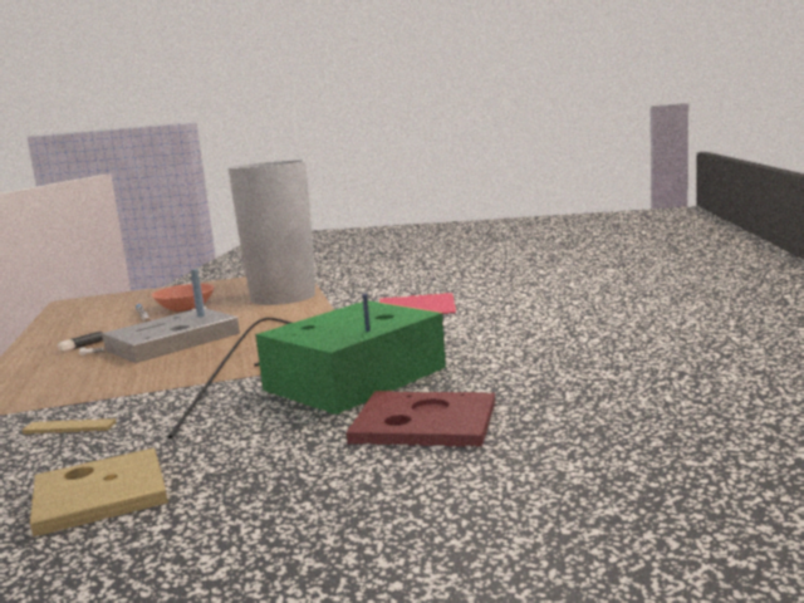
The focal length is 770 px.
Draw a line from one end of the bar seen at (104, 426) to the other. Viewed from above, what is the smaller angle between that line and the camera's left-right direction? 5 degrees
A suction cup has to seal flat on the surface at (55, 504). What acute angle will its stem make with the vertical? 0 degrees
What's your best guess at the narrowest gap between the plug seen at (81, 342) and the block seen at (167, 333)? 37 millimeters
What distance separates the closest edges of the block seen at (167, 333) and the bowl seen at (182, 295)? 73 millimeters
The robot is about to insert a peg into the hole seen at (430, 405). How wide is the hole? 32 millimeters
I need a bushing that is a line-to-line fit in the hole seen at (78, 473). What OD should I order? 21 millimeters
